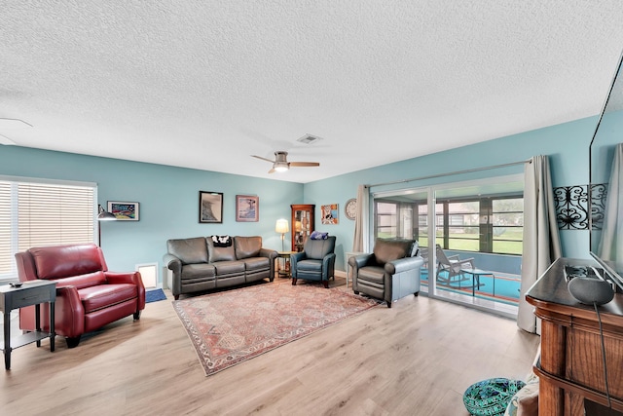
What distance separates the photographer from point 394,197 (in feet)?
15.5

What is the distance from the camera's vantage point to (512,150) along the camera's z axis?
10.3 feet

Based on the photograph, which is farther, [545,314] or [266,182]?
[266,182]

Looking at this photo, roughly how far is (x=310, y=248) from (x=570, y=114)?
14.5 feet

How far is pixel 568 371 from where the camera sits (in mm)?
763

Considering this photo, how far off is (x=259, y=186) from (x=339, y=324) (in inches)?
160

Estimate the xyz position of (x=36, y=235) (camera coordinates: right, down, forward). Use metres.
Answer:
(-4.28, 0.42, 3.65)

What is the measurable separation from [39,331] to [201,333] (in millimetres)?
1621

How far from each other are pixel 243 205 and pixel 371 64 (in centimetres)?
466

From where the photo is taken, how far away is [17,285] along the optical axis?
2260 millimetres

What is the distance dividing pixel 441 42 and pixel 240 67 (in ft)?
4.57

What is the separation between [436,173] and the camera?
3.91 m

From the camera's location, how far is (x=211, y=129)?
292cm

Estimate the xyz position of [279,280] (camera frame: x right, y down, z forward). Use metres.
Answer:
(-0.71, 1.62, 5.27)

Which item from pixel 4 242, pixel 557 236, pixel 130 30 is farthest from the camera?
pixel 4 242

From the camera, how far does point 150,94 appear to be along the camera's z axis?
83.3 inches

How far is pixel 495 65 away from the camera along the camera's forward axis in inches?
68.8

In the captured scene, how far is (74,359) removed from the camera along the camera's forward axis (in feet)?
7.30

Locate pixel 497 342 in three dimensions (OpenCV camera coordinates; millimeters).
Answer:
(2021, 1457, 2541)

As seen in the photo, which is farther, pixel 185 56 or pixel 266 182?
pixel 266 182

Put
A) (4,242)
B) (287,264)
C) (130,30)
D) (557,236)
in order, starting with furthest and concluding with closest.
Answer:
(287,264)
(4,242)
(557,236)
(130,30)

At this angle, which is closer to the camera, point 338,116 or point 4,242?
point 338,116

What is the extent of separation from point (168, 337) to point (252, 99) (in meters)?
2.74
